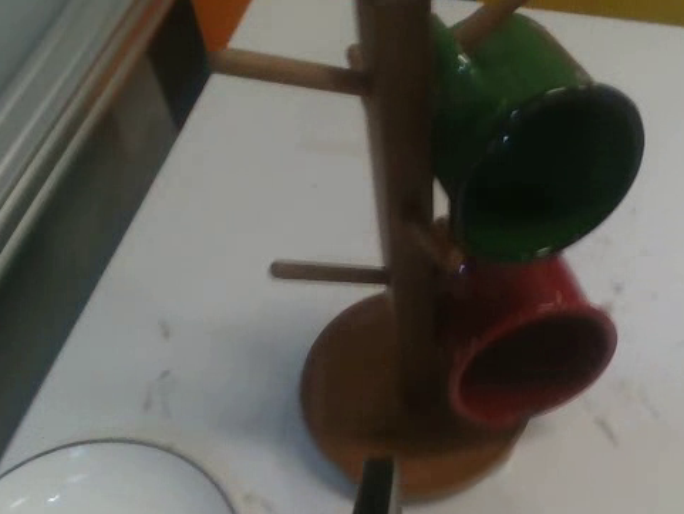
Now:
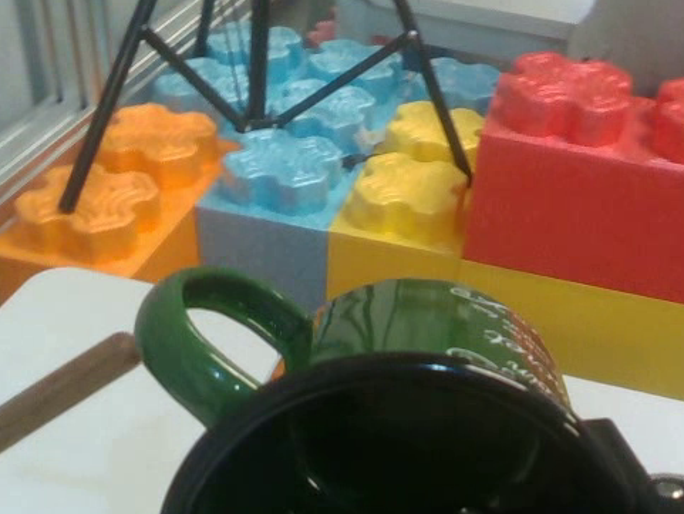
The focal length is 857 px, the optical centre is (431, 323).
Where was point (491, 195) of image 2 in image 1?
out of view
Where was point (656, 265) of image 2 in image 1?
out of view
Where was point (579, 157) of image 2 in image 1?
out of view
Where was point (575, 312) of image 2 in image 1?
out of view
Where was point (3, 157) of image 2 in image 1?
out of view
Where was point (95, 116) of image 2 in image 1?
out of view
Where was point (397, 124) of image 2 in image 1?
out of view
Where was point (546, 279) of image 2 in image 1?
out of view
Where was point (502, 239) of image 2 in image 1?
out of view
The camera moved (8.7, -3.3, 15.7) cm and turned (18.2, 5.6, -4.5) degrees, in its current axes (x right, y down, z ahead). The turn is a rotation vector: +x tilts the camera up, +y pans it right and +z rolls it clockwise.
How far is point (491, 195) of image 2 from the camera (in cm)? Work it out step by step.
Match in image 1: out of view, so can't triangulate
Depth ≈ 88.1 cm
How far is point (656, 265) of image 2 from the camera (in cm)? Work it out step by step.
Match in image 1: out of view, so can't triangulate
Depth ≈ 90.0 cm
